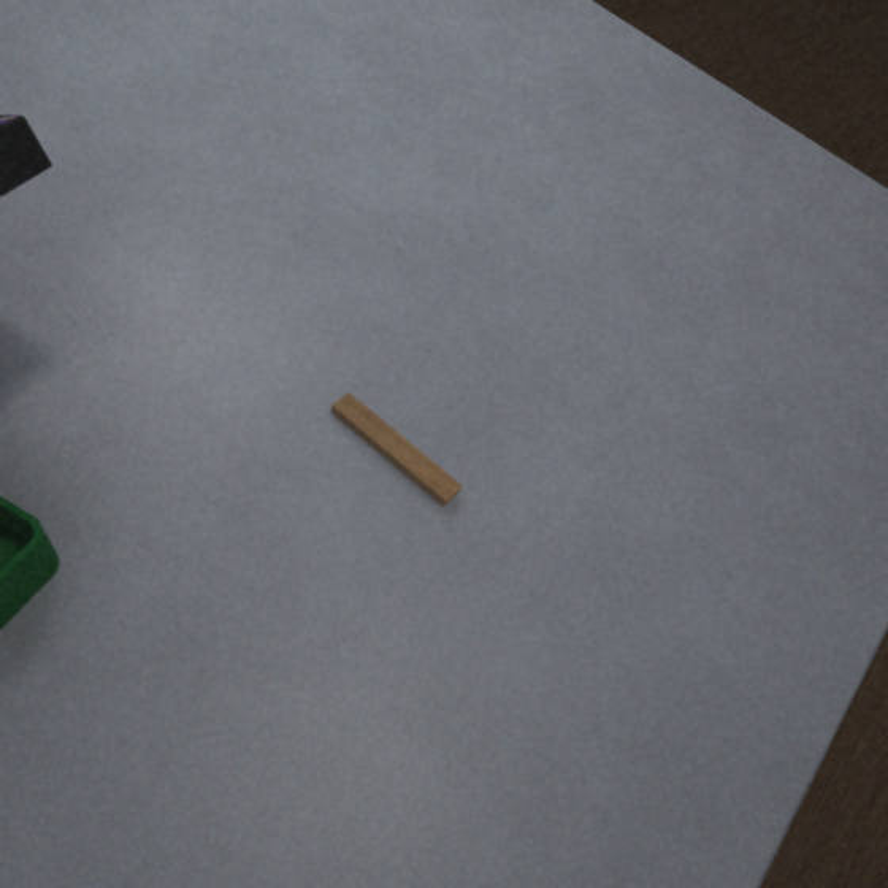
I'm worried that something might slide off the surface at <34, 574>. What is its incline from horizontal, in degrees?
90
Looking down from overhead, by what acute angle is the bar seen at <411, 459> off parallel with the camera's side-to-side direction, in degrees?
39
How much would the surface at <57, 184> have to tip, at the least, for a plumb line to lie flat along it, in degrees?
90
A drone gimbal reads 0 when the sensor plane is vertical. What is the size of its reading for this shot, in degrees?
54
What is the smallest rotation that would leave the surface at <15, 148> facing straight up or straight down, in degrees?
65
